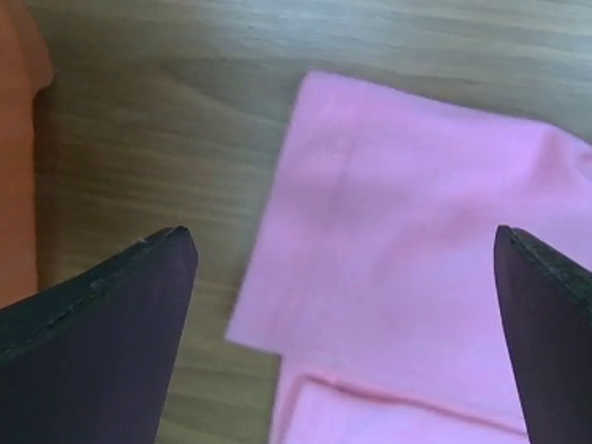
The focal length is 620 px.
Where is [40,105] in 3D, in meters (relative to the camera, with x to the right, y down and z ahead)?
(-0.096, -0.045, 0.244)

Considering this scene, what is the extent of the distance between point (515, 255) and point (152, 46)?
0.159 m

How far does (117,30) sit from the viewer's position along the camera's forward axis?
0.756 feet

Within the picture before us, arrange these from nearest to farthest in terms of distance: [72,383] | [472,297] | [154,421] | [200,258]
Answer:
[72,383]
[154,421]
[472,297]
[200,258]

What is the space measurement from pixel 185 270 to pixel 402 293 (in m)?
0.102

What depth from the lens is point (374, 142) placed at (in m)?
0.214

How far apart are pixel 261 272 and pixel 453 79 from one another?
10.0 centimetres

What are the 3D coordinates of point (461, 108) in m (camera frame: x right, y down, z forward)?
(0.057, -0.039, 0.208)

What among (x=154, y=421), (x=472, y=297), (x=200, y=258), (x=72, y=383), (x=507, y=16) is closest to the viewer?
(x=72, y=383)

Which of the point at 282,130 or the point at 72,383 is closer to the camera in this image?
the point at 72,383

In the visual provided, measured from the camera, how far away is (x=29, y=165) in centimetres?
22.3

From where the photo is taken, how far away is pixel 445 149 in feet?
0.693

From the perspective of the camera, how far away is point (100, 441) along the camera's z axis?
10.6 cm

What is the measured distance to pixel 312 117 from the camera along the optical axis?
21.5 cm

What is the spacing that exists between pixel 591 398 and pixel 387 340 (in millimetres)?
149

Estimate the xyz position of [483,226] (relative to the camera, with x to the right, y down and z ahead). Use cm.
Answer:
(6.7, 0.2, 21.6)

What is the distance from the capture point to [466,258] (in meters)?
0.221

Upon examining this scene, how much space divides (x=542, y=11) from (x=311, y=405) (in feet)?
0.550

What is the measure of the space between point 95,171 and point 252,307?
0.261 ft

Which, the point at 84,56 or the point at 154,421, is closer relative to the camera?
the point at 154,421

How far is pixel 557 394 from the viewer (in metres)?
0.100

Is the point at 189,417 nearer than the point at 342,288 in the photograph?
No

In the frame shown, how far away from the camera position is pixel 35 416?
0.087 metres
